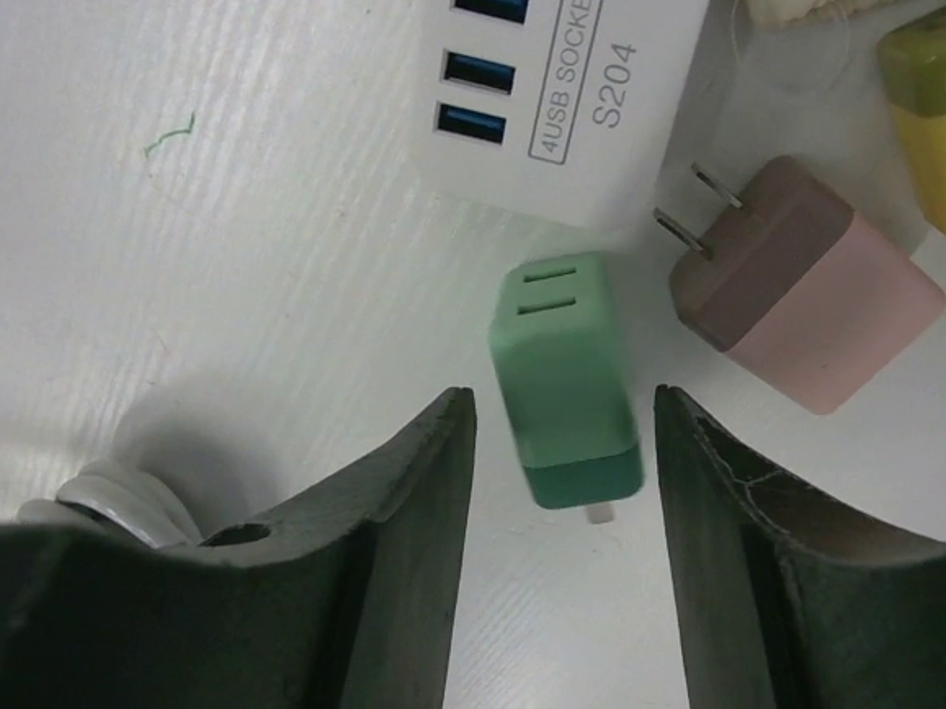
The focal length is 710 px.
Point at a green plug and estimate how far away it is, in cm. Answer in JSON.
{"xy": [559, 356], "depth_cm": 13.8}
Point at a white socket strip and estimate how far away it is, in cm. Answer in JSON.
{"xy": [567, 72], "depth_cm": 12.5}
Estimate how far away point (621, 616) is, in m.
0.227
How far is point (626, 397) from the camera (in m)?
0.143
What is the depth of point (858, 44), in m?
0.148
